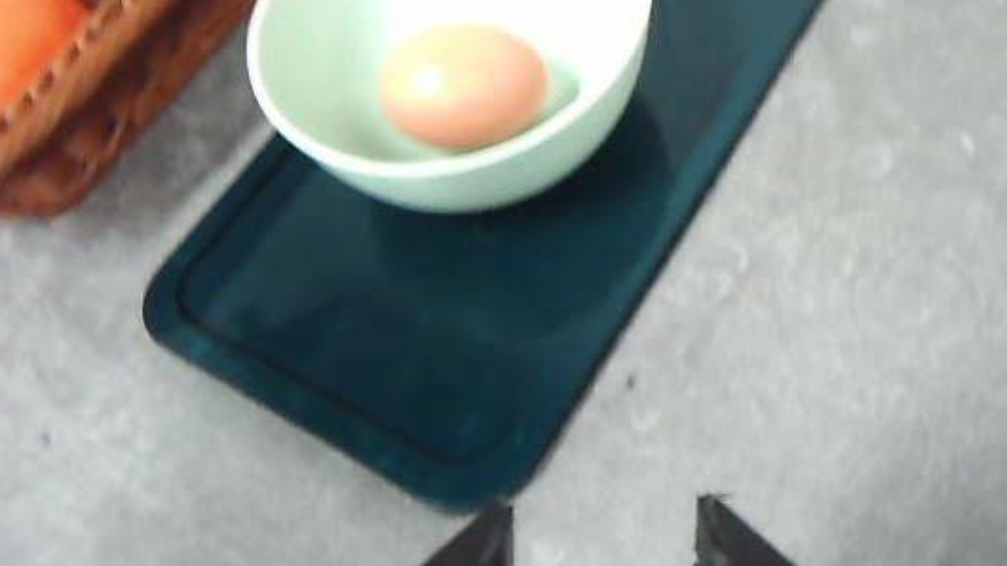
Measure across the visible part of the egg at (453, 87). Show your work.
True span ≈ 5.6 cm
Endpoints: (379, 87), (546, 87)
Span in pixels = 546 - 379 = 167 px
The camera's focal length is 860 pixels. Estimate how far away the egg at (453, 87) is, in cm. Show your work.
Distance = focal length × true span / span in pixels = 860 × 5.6 / 167 = 28.8 cm
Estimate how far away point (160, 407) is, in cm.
29.9
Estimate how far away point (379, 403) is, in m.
0.284
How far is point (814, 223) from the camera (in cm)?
29.5
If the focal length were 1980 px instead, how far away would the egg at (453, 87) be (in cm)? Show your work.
Distance = focal length × true span / span in pixels = 1980 × 5.6 / 167 = 66.4 cm
